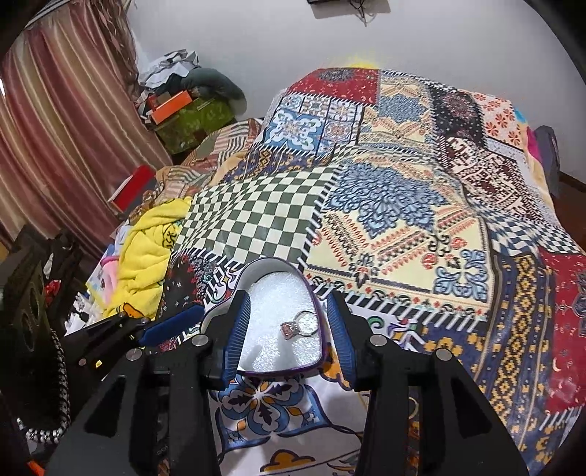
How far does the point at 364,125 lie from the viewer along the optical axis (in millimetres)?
436

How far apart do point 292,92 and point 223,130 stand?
60.4cm

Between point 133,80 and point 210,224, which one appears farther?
point 133,80

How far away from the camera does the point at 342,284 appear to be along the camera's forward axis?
186mm

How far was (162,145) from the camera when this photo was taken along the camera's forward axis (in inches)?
58.72

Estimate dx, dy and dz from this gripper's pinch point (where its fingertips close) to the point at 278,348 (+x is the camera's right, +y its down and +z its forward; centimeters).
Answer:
(-0.7, 4.3, 2.6)

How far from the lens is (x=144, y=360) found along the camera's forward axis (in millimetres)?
61

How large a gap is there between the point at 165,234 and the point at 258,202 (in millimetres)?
290

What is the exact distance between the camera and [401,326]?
14.8 cm

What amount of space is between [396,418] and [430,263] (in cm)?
14.9

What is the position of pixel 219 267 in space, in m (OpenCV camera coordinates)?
(-0.074, 0.028, 0.243)

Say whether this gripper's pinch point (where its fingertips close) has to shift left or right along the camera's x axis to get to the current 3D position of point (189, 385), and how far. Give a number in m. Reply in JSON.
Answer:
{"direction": "left", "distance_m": 0.030}

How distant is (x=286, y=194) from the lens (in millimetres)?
246

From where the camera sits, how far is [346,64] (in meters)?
0.968

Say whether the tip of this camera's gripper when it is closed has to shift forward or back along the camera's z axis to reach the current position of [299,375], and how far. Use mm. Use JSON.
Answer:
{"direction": "forward", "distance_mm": 28}

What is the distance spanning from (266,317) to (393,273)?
0.107 m

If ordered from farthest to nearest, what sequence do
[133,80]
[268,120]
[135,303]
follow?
1. [133,80]
2. [268,120]
3. [135,303]

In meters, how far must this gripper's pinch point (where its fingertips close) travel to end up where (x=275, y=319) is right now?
0.049

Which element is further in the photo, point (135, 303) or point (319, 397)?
point (135, 303)

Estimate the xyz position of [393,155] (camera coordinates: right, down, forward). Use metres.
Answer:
(0.173, -0.139, 0.315)

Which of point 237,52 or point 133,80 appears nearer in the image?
point 237,52

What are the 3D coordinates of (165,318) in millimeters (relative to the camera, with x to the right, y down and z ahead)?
(-88, 55, 142)

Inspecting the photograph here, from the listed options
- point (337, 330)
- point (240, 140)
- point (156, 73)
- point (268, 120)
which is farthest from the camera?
point (156, 73)

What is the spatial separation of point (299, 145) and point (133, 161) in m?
1.608

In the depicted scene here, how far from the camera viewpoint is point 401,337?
145mm

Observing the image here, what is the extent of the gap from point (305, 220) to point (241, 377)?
0.160 metres

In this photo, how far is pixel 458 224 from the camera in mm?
169
